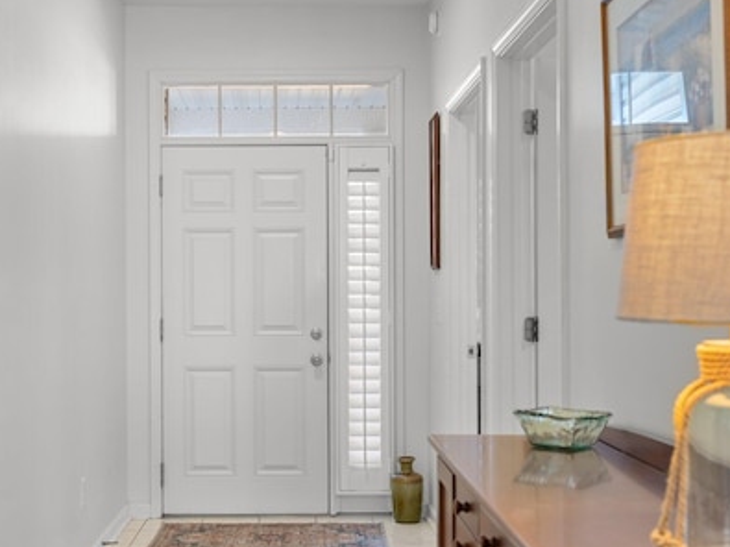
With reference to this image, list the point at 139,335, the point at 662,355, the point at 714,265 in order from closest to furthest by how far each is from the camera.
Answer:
the point at 714,265 → the point at 662,355 → the point at 139,335

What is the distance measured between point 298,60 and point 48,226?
219cm

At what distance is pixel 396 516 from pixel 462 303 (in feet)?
4.45

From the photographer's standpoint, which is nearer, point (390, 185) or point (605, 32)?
point (605, 32)

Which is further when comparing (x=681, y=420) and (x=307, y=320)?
(x=307, y=320)

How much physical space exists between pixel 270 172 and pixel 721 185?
4270 mm

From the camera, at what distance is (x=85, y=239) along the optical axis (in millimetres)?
4237

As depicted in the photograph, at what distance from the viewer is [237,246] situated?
5.37 m

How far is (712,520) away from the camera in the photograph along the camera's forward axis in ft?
4.30

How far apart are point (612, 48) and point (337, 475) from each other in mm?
3456

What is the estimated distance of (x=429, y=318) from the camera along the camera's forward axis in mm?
5383

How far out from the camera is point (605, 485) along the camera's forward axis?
1.76 meters

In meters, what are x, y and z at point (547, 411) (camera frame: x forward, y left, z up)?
(2.29, -0.40, -0.30)

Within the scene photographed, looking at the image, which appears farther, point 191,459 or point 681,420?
point 191,459

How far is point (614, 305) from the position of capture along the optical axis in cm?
237

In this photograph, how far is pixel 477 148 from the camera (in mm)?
4244

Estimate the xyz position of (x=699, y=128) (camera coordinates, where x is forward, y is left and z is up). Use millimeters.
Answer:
(1941, -609, 265)

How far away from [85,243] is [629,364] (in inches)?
104

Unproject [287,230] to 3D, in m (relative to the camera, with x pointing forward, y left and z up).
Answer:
(5.40, 0.41, 0.23)

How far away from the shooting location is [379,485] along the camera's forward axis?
5.40 m

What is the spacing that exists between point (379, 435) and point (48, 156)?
253cm

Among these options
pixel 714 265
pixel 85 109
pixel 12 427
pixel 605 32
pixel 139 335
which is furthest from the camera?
pixel 139 335

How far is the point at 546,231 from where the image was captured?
3517mm
